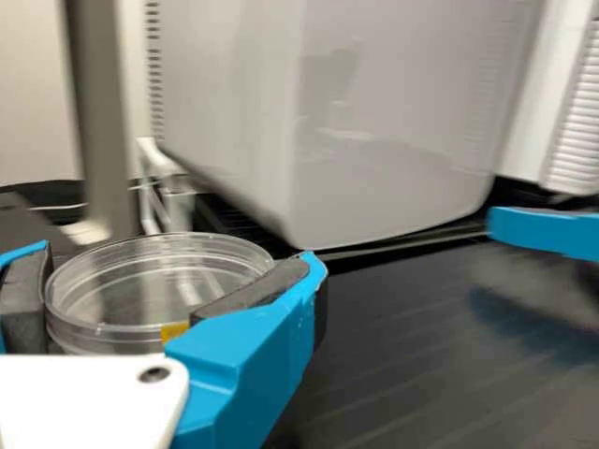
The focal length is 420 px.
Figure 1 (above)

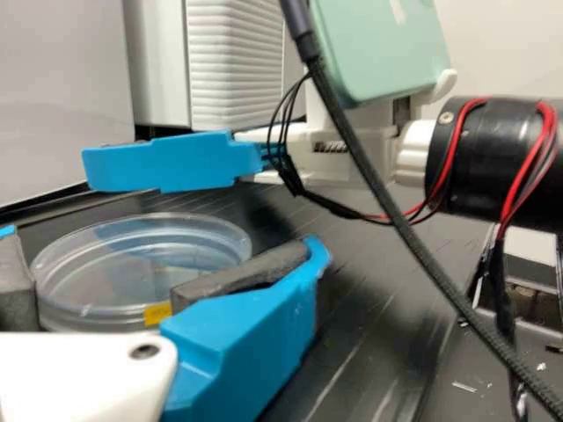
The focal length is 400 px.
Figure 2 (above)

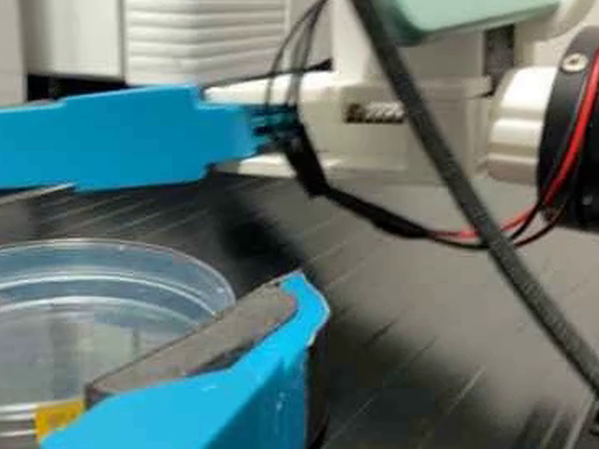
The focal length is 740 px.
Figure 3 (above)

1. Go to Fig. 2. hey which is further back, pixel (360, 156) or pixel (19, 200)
It's pixel (19, 200).
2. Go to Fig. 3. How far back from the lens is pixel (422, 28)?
Depth: 167mm.
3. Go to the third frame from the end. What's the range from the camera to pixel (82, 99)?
About 275mm from the camera.
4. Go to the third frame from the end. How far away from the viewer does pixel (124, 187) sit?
Pixel (124, 187) sits about 309mm away.
